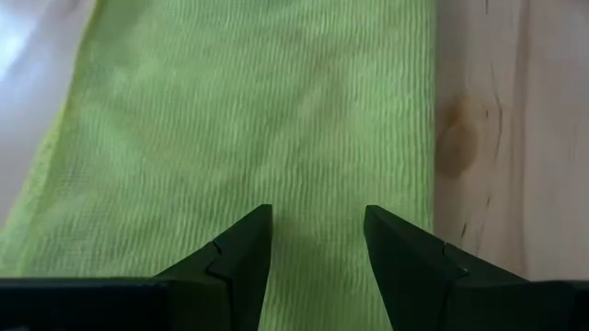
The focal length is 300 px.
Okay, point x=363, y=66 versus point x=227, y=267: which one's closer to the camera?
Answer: Point x=227, y=267, it seems.
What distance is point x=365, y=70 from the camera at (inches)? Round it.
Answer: Around 5 inches.
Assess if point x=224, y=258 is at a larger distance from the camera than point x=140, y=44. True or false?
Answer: false
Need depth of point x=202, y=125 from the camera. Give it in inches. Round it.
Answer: Close to 5 inches.
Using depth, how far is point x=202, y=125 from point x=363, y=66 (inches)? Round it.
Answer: Best guess: 3 inches.
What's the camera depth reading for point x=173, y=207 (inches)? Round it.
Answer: Its depth is about 4 inches.
